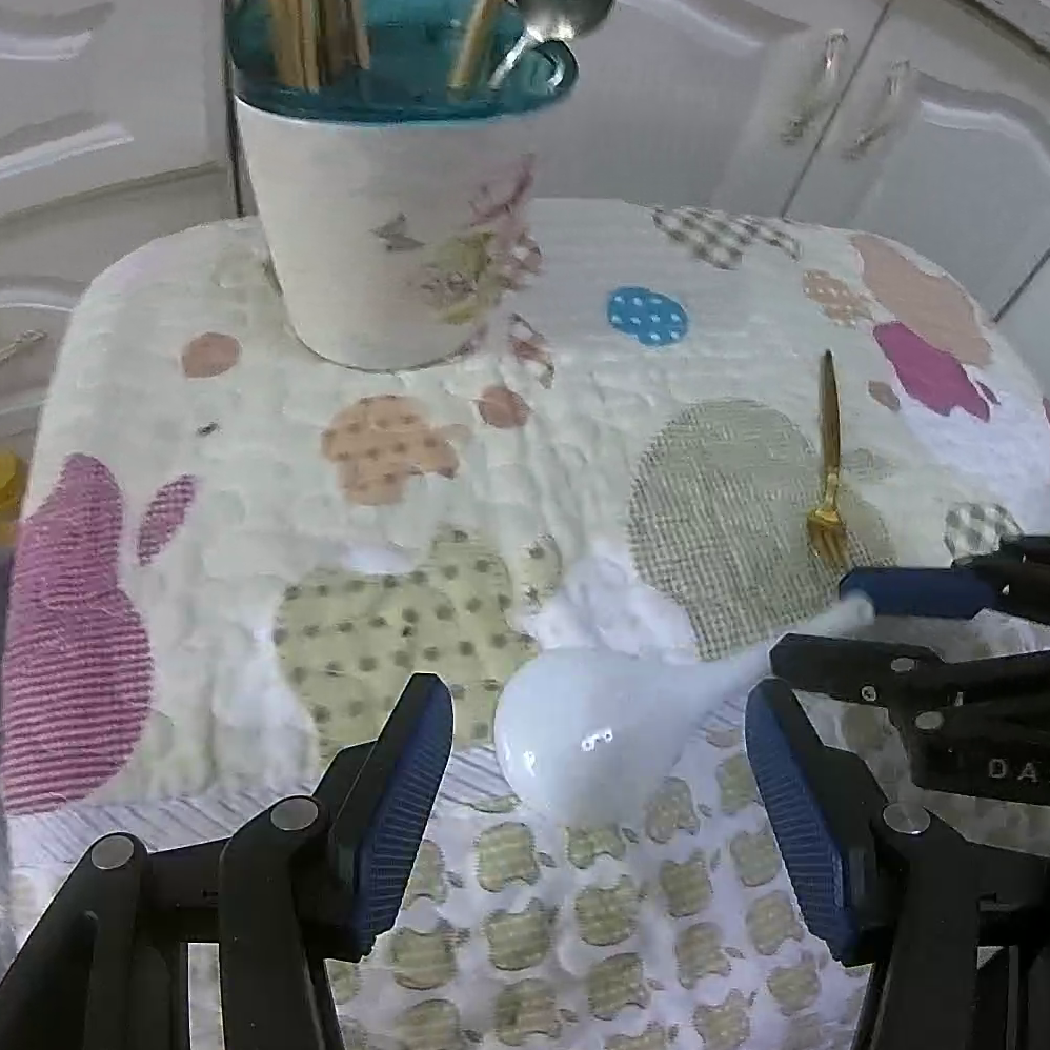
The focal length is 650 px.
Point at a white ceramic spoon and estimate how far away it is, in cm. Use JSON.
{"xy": [590, 726], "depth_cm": 17.6}
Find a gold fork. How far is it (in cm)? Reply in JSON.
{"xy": [824, 522], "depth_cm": 25.0}
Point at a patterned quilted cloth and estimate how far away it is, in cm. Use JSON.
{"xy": [257, 531], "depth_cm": 19.3}
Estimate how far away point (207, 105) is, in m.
0.26
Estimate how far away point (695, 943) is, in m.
0.16
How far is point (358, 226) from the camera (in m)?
0.17
